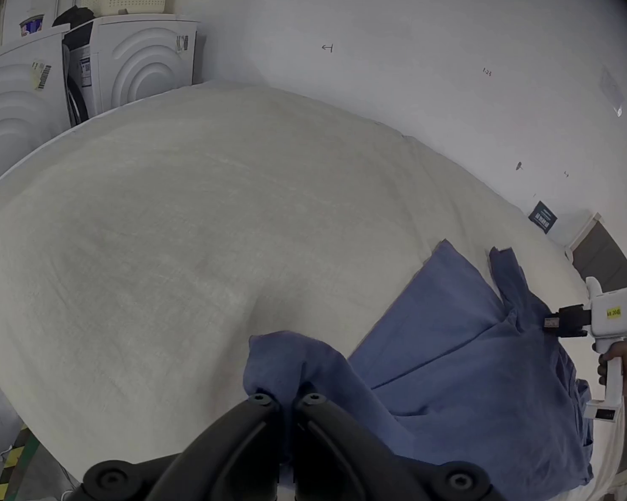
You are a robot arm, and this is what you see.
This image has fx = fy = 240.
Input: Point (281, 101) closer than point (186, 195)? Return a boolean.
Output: False
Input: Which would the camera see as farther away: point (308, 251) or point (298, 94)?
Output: point (298, 94)
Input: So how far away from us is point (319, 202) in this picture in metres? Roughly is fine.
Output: 0.32
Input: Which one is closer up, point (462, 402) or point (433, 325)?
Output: point (462, 402)
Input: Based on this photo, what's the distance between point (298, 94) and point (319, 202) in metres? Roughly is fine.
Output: 0.84
